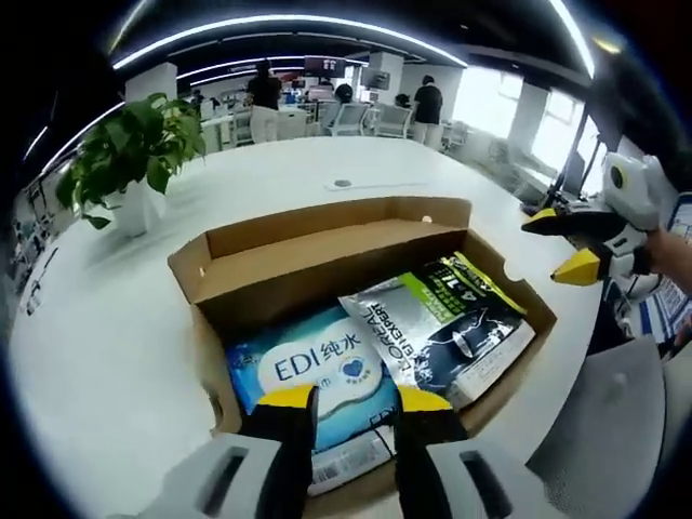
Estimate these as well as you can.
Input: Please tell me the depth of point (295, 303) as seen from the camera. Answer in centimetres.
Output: 18.7 centimetres
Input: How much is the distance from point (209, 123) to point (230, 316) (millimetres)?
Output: 3164 millimetres
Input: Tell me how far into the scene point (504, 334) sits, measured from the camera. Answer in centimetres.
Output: 17.1 centimetres
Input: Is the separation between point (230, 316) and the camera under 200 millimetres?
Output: yes
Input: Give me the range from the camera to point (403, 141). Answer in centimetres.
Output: 101.4 centimetres
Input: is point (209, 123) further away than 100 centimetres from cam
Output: yes
